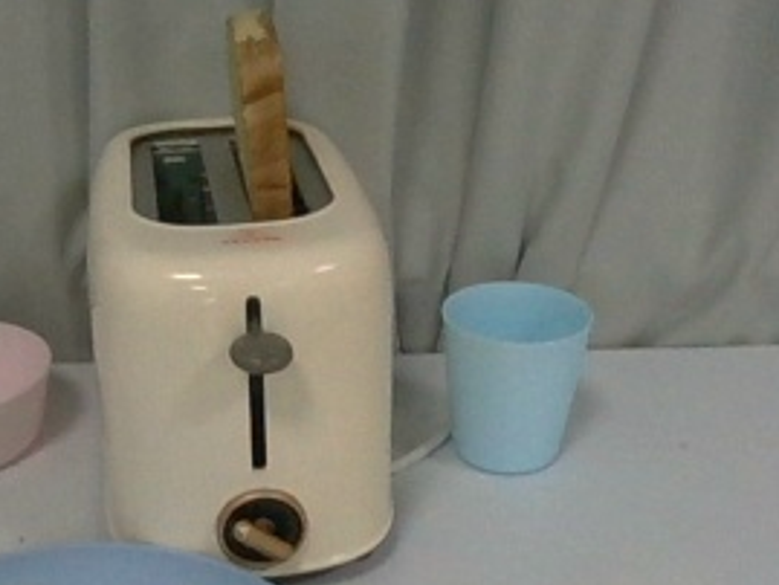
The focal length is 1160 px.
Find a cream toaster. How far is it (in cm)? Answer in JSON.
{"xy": [241, 334], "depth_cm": 46.0}
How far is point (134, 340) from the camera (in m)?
0.470
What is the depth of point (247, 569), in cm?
51.8
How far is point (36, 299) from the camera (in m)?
0.689
